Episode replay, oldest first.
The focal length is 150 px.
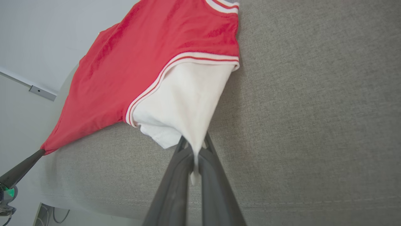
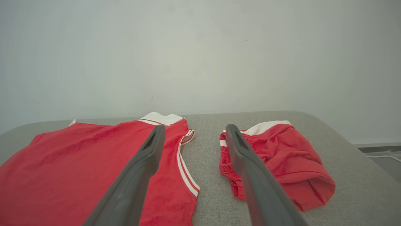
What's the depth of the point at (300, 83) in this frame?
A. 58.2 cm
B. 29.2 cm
A
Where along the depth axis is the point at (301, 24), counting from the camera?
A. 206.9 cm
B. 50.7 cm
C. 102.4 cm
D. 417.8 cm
B
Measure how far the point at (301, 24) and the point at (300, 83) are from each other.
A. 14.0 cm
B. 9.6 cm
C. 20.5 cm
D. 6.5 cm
C
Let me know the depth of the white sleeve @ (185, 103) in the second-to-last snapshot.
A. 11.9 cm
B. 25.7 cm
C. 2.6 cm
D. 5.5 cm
A
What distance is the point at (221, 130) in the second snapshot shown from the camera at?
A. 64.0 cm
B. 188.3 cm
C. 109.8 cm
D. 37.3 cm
D
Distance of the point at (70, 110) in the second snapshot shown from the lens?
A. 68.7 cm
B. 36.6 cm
A
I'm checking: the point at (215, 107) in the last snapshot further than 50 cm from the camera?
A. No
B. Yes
B
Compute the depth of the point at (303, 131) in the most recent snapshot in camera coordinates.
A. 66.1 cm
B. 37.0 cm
B
